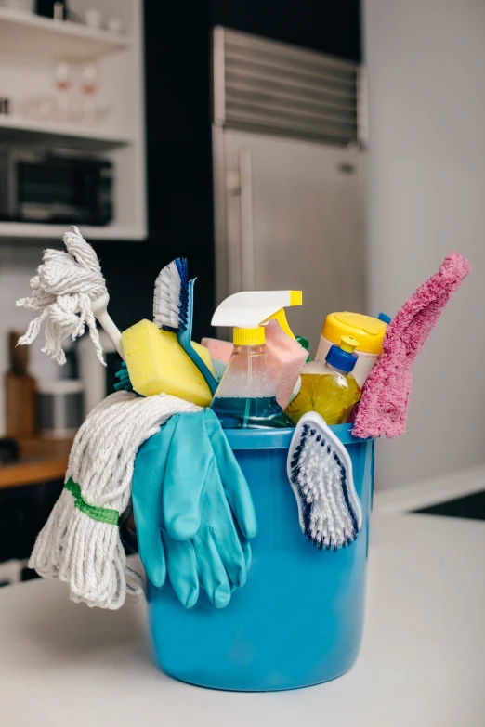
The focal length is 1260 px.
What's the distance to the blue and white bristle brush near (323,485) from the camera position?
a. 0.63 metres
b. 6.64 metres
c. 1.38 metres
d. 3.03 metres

c

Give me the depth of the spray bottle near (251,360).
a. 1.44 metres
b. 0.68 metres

a

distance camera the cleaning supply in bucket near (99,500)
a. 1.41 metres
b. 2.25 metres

a

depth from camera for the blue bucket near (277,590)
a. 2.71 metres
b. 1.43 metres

b

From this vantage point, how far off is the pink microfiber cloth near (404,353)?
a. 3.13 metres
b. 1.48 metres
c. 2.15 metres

b

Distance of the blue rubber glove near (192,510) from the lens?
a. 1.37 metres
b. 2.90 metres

a

